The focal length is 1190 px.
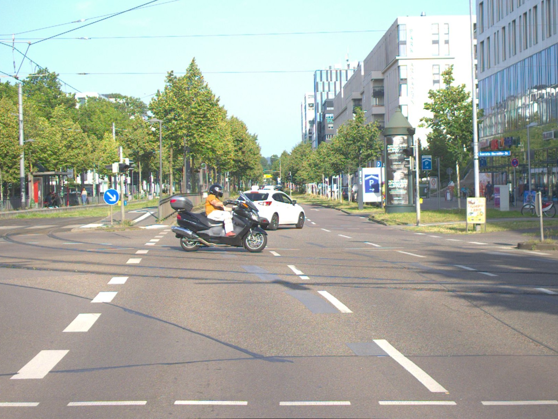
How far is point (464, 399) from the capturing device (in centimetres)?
850

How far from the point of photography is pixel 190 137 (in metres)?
74.9

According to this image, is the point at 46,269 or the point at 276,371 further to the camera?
the point at 46,269

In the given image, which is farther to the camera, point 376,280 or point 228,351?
point 376,280

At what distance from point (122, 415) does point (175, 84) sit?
58041mm

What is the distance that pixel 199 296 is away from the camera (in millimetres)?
15777

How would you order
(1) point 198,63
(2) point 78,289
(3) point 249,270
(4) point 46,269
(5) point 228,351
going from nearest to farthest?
(5) point 228,351, (2) point 78,289, (3) point 249,270, (4) point 46,269, (1) point 198,63

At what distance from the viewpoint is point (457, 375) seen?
9.41 m

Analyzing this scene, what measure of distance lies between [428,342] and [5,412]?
4737mm

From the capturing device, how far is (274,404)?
325 inches

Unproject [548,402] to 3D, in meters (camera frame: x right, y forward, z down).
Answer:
(1.90, 8.44, 1.35)

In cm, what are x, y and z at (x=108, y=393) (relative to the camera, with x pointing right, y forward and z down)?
(-123, 866, 132)

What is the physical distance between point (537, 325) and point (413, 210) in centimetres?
4688

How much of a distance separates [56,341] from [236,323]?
2165mm

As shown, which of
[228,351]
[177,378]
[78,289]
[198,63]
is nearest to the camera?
[177,378]

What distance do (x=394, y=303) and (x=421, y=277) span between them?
425 centimetres

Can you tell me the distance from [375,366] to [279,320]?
3337 mm

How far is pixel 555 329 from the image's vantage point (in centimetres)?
1221

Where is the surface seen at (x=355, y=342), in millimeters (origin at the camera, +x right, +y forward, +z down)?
(729, 11349, 1248)

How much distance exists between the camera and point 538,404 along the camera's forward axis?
828 centimetres

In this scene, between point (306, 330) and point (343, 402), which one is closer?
point (343, 402)

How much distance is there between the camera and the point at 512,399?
848 centimetres

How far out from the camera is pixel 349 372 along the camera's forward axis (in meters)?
9.54
